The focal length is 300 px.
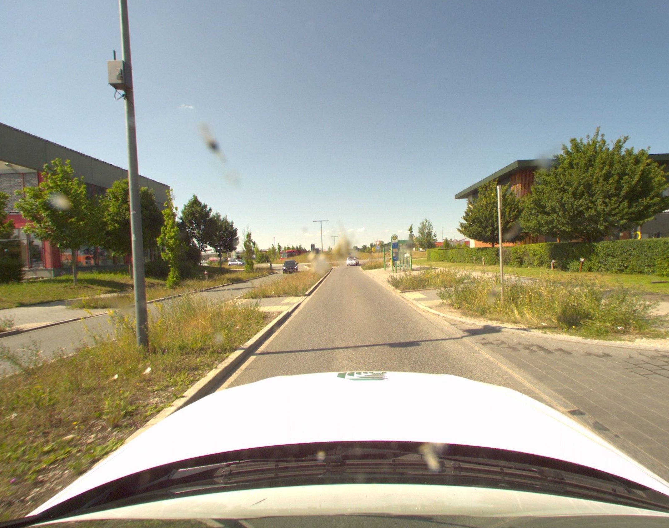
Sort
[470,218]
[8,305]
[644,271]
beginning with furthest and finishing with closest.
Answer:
[470,218] → [8,305] → [644,271]

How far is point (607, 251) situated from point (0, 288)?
32.4m

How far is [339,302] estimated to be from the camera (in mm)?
10298

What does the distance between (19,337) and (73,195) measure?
53.9ft

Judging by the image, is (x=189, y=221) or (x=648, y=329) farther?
(x=189, y=221)

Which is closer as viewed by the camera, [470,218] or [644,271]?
[644,271]

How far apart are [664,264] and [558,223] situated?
3.84 m

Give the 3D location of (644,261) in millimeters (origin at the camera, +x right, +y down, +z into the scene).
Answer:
(11981, -71, 10808)

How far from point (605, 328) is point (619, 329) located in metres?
0.19

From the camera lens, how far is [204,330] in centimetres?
563

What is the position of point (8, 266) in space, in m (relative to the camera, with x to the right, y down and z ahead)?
(-21.79, 0.14, 22.25)

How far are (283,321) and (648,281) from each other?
456 inches

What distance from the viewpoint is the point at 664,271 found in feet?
33.1

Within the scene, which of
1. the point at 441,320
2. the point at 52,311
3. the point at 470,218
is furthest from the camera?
the point at 470,218

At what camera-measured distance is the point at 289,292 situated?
12858 millimetres

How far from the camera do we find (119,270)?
3076cm

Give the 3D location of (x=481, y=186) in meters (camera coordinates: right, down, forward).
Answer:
(12.13, -6.27, 23.91)

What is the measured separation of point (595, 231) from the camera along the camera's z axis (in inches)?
515

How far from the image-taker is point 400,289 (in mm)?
12880

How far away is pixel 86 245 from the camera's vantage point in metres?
21.1

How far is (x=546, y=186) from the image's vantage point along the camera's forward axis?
1345 centimetres

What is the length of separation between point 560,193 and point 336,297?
1117 cm
